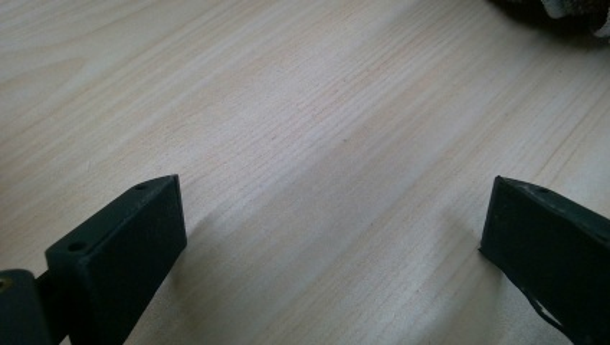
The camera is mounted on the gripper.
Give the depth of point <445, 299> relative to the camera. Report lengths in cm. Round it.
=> 9 centimetres
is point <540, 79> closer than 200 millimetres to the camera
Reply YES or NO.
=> YES
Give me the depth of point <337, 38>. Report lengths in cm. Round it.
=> 14 centimetres
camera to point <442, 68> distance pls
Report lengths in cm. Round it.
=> 13 centimetres
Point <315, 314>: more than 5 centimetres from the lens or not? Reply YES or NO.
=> YES
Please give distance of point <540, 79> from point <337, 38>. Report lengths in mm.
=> 86 millimetres
